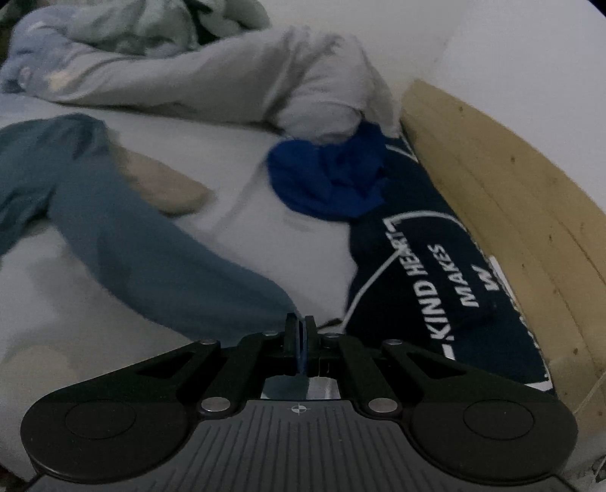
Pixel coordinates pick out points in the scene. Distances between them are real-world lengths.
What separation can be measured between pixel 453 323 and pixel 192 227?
400 millimetres

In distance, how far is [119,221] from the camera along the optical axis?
33.4 cm

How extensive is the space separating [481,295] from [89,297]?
0.522m

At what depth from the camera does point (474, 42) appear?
72.0cm

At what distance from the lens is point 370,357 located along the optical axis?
0.081 meters

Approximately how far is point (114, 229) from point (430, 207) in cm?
59.9

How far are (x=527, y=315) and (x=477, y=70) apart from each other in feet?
2.779

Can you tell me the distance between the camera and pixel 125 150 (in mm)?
473

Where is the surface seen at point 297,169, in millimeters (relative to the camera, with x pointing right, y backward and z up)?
(-1, -616, 187)

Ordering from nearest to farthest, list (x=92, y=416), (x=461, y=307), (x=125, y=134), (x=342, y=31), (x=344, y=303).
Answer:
(x=92, y=416)
(x=461, y=307)
(x=344, y=303)
(x=125, y=134)
(x=342, y=31)

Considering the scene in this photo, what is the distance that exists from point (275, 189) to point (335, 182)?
156 millimetres

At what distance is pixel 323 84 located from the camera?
0.679 m

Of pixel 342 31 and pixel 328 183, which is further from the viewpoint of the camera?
pixel 342 31

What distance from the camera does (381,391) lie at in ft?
0.200

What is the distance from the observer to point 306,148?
67.3 centimetres

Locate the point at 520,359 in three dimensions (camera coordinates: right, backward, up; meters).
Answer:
(0.289, -0.269, -0.137)

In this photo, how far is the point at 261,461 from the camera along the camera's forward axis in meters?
0.040

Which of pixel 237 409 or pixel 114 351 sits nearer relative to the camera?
pixel 237 409

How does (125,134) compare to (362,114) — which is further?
(362,114)

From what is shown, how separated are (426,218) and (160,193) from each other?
0.503 metres

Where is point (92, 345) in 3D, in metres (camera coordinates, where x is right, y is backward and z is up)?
(-0.227, -0.245, -0.101)

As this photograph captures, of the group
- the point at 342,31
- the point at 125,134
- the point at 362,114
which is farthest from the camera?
the point at 342,31

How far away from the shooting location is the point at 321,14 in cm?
86.8
